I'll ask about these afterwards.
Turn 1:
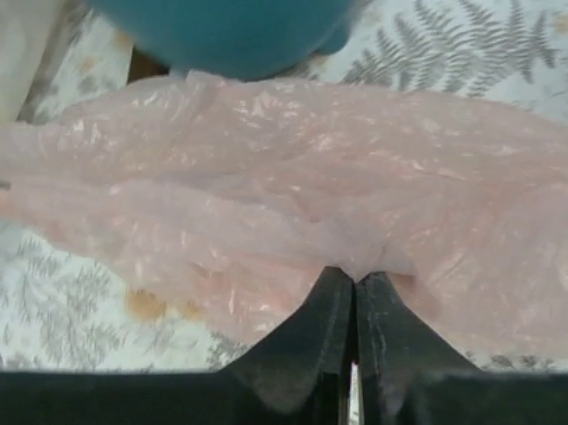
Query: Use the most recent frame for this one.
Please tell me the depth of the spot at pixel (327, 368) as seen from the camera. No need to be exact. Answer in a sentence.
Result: The camera depth at the spot at pixel (327, 368) is 0.08 meters.
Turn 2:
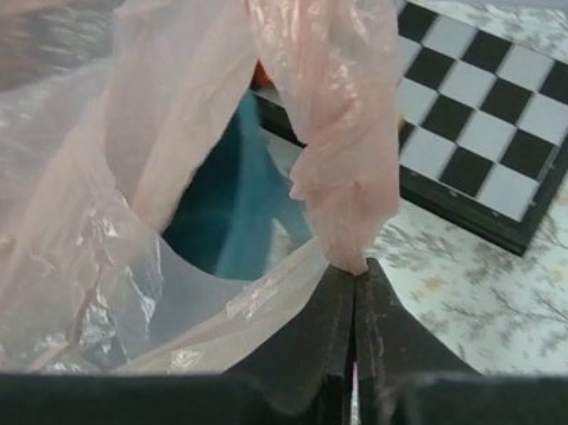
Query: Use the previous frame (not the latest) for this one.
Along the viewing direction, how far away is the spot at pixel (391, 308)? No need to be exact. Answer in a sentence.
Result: Along the camera's viewing axis, the spot at pixel (391, 308) is 0.10 meters out.
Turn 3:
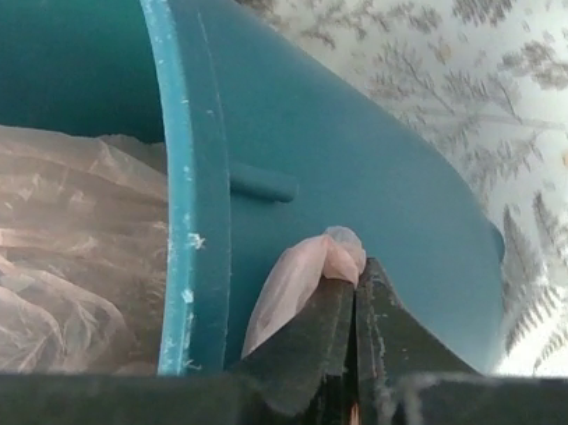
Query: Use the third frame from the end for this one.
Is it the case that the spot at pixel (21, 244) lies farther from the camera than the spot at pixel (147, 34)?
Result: yep
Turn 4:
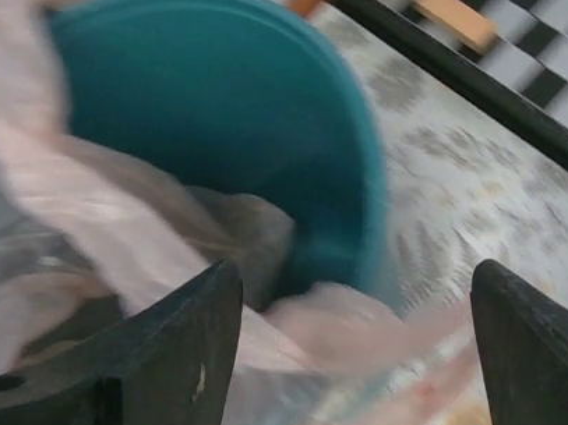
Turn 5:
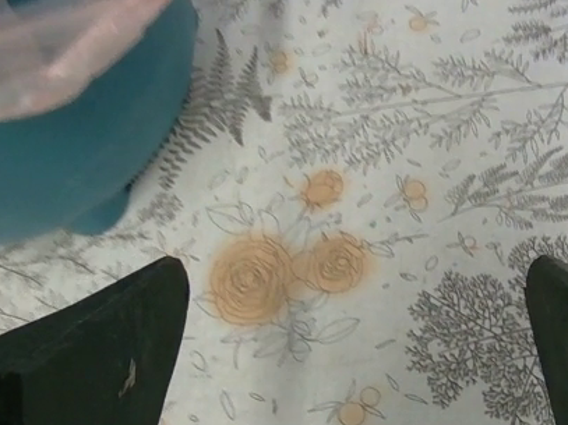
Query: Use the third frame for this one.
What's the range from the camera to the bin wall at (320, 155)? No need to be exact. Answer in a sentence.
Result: From the look of it, the bin wall at (320, 155) is 0.16 meters from the camera.
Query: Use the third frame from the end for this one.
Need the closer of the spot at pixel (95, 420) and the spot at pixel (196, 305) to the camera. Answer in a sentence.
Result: Looking at the spot at pixel (95, 420) and the spot at pixel (196, 305), the camera sits closer to the spot at pixel (95, 420).
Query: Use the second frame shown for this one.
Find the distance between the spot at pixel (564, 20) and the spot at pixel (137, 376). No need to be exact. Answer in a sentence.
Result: The spot at pixel (564, 20) and the spot at pixel (137, 376) are 0.59 meters apart.
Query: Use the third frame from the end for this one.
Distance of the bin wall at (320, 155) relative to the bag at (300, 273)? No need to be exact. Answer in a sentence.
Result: A straight line from the bag at (300, 273) to the bin wall at (320, 155) would be 0.04 meters long.
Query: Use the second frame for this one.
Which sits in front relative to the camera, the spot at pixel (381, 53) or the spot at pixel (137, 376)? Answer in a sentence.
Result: Measured from the camera, the closer of the spot at pixel (381, 53) and the spot at pixel (137, 376) is the spot at pixel (137, 376).
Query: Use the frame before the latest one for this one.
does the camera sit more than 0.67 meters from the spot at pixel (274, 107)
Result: nope
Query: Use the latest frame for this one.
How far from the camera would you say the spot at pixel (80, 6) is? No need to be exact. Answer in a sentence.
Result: From the look of it, the spot at pixel (80, 6) is 0.20 meters from the camera.
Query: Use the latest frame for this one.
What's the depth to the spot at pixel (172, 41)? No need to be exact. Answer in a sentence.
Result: The camera depth at the spot at pixel (172, 41) is 0.27 meters.
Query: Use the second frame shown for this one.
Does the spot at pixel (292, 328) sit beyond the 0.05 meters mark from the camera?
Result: yep
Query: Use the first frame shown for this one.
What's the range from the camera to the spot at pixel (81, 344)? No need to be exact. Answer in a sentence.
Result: The camera is separated from the spot at pixel (81, 344) by 0.47 meters.
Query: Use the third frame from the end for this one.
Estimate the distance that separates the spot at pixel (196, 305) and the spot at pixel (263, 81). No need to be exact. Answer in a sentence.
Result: distance from the spot at pixel (196, 305) to the spot at pixel (263, 81) is roughly 0.06 meters
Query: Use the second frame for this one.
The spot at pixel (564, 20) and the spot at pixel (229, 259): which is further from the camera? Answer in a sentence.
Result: Seen from the camera, of the spot at pixel (564, 20) and the spot at pixel (229, 259) the further one is the spot at pixel (564, 20).
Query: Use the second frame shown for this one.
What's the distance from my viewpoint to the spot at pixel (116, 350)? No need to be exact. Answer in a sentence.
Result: From the look of it, the spot at pixel (116, 350) is 0.22 meters from the camera.
